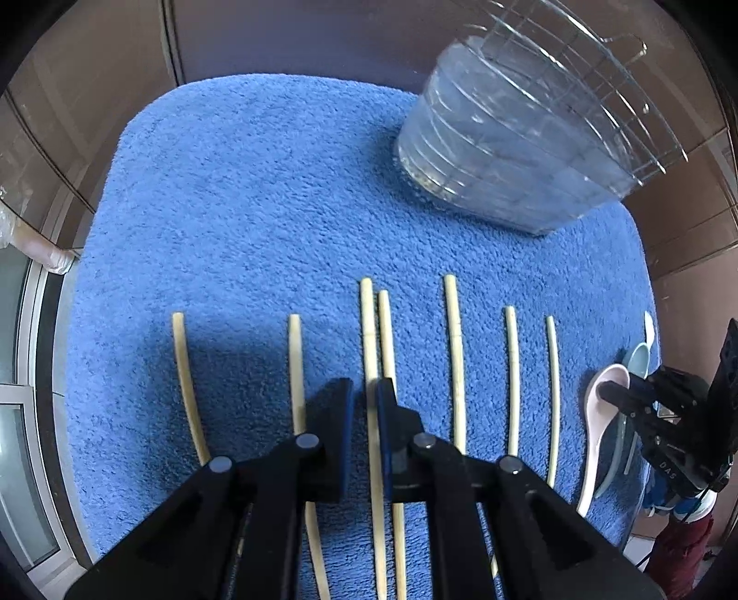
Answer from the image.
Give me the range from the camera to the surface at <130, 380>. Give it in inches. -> 4.1 inches
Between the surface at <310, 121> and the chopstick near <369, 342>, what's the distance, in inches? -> 5.9 inches
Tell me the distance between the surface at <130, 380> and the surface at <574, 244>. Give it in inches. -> 13.0 inches
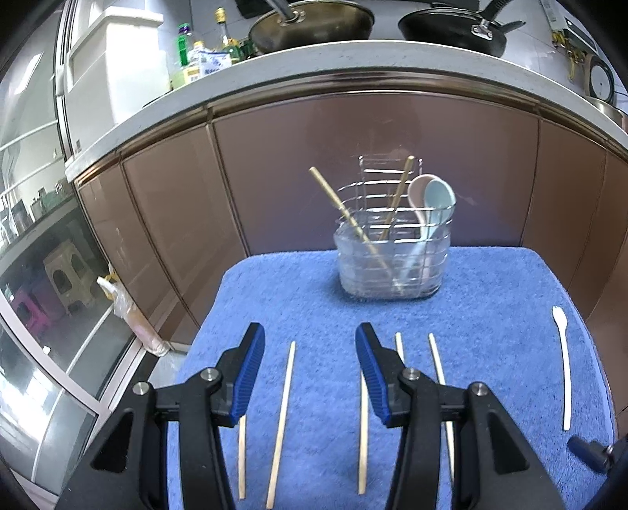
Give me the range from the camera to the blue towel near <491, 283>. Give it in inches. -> 11.5 inches
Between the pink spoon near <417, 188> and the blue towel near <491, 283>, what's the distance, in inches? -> 7.6 inches
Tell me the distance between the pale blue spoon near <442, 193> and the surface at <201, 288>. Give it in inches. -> 21.8 inches
